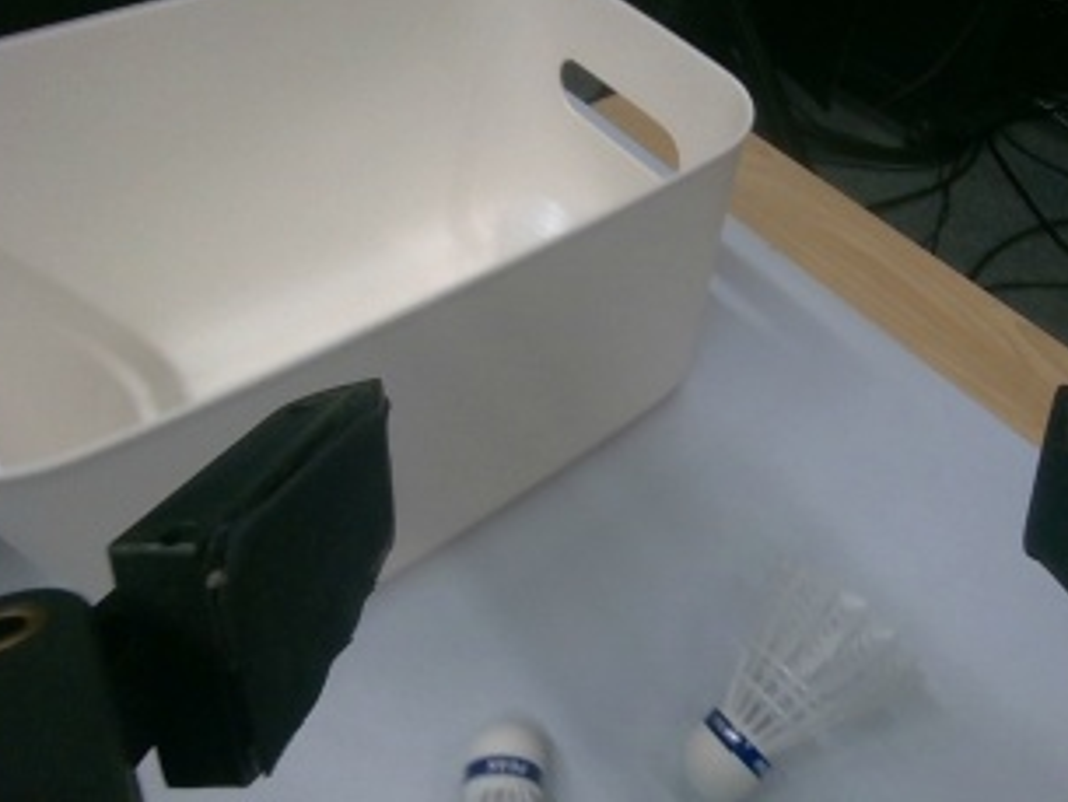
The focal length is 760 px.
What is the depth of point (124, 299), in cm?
33.0
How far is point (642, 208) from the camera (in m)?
0.229
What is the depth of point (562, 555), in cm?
31.0
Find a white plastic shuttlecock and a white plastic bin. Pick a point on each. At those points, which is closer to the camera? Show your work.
White plastic shuttlecock: at (512, 747), depth ≈ 24.2 cm
White plastic bin: at (264, 190), depth ≈ 34.1 cm
Comparison: 24.2 < 34.1
Closer: white plastic shuttlecock
